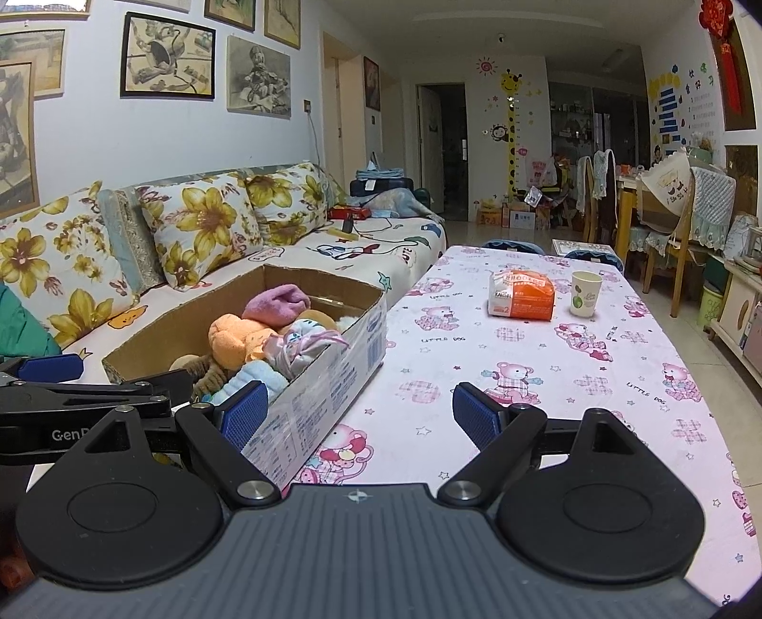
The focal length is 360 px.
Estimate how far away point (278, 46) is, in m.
1.562
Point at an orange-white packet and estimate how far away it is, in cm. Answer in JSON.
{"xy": [521, 293], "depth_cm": 54.3}
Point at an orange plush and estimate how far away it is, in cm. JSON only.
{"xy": [233, 341], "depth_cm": 34.7}
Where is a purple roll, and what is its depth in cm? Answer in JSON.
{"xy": [278, 303], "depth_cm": 37.3}
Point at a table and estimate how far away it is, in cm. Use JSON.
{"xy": [523, 362], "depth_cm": 43.4}
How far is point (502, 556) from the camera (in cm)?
4.0
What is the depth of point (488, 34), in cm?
256.9
